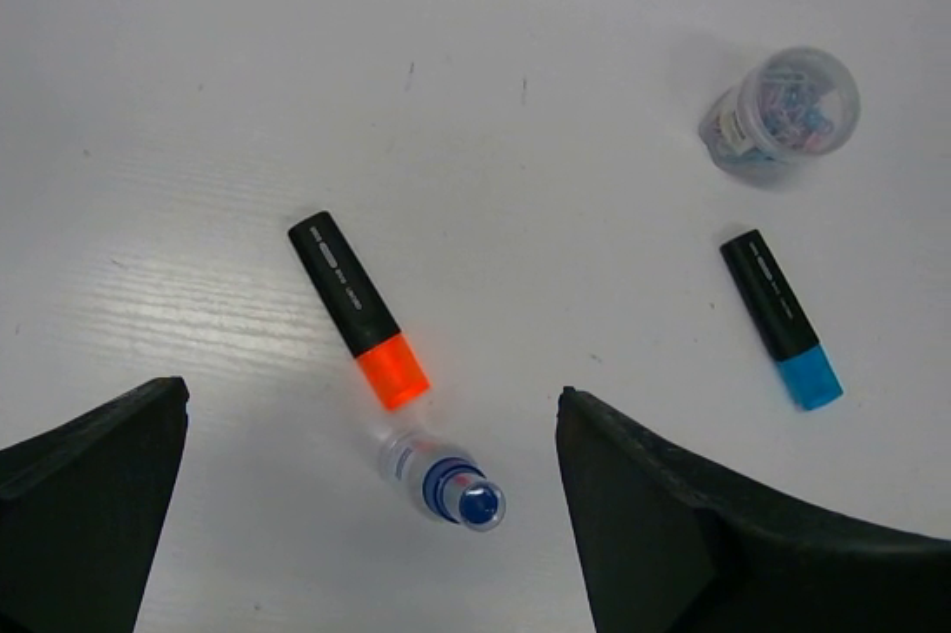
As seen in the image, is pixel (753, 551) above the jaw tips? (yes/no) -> No.
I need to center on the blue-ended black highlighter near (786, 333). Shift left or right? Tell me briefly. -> Pretty sure it's right.
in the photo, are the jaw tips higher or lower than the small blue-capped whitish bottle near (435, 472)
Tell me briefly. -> The jaw tips are higher in the photo.
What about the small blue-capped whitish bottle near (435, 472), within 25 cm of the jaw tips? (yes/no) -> yes
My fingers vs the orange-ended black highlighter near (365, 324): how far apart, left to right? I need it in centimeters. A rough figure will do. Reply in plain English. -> 1 cm to the left to line up with the orange-ended black highlighter near (365, 324).
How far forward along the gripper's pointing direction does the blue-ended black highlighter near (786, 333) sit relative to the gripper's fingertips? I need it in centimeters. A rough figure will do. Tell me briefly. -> That'd be 15 cm.
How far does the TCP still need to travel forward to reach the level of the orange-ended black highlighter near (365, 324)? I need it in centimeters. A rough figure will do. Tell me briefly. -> 13 cm in the pointing direction.
